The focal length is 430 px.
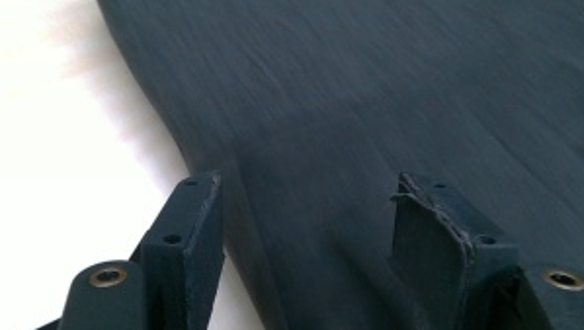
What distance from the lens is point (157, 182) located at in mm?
171

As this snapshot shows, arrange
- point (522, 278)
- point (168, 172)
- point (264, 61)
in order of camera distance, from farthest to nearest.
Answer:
1. point (264, 61)
2. point (168, 172)
3. point (522, 278)

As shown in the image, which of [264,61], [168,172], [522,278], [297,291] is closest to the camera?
[522,278]

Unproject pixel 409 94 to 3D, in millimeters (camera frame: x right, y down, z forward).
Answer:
(57, -34, 213)

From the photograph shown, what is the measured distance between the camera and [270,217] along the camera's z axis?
16.3 centimetres

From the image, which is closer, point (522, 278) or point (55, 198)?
point (522, 278)

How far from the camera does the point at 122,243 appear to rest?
154mm

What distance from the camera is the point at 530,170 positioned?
19.8 centimetres

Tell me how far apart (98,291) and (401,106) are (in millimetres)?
172

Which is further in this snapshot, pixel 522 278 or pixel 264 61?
pixel 264 61

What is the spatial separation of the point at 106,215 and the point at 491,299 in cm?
13.5

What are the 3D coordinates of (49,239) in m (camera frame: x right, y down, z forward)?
(-0.089, 0.027, 0.150)

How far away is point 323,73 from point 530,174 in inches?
4.20

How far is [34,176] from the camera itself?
0.163 metres

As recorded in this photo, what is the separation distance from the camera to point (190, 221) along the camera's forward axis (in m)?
0.081

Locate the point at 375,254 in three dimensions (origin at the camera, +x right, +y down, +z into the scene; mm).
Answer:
(30, 33, 155)

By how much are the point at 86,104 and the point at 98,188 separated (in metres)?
0.045

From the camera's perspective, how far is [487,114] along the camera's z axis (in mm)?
216

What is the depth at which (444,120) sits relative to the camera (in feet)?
0.684

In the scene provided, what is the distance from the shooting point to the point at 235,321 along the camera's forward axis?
0.139 metres

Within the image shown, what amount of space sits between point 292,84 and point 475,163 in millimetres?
92

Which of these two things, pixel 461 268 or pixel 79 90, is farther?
pixel 79 90
